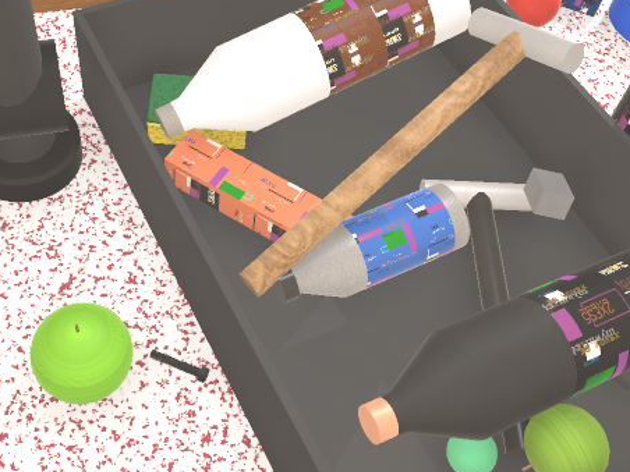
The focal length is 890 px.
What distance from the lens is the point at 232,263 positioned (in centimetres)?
82.5

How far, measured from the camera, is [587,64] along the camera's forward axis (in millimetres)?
1034

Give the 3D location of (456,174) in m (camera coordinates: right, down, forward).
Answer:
(0.144, -0.063, 0.916)

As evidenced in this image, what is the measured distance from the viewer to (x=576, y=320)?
0.688m

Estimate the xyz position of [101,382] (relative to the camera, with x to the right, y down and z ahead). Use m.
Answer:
(-0.167, 0.114, 0.691)

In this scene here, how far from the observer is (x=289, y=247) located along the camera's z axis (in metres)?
0.718

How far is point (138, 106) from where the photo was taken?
917mm

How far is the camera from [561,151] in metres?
0.891

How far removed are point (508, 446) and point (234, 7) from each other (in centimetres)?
50.4

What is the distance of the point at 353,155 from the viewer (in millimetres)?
914

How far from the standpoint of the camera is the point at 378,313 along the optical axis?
81.4cm
